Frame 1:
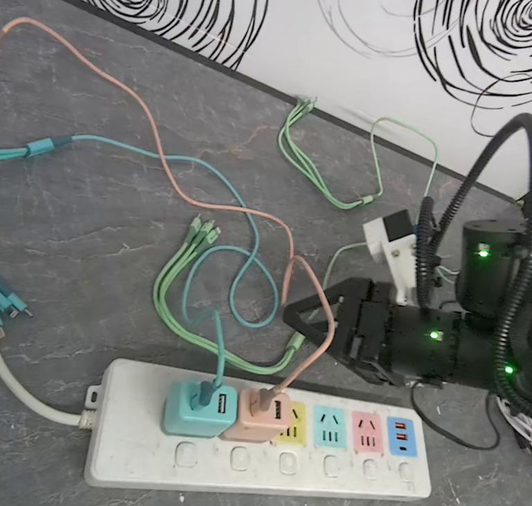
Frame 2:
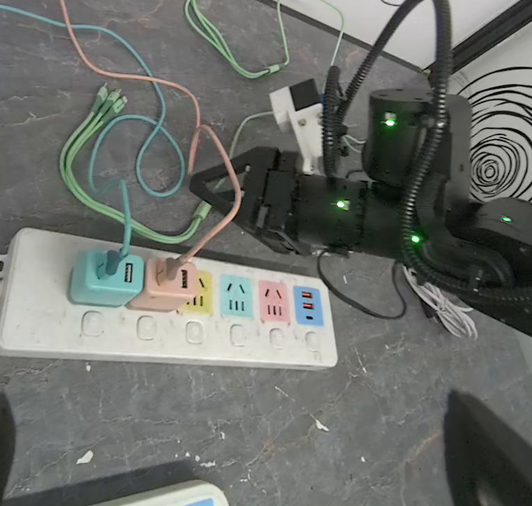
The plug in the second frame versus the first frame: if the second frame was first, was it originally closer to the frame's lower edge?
No.
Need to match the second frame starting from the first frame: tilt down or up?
Down.
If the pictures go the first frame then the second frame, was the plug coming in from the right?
Yes.
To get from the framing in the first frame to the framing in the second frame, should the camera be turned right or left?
Right.
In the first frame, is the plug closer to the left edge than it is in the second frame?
No.
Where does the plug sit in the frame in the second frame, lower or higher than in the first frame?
Higher.
